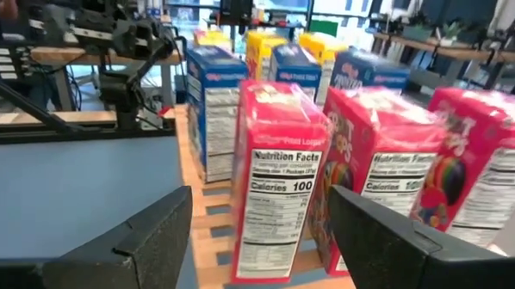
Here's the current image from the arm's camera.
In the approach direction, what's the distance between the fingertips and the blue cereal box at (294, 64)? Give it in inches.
Around 6.5in
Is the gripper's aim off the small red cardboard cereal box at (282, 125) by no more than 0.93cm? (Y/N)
N
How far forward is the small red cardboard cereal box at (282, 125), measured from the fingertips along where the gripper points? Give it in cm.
Around 5.1cm
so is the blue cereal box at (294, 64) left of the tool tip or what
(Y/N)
N
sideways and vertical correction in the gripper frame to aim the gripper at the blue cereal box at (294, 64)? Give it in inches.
1.5in to the right / 1.7in up
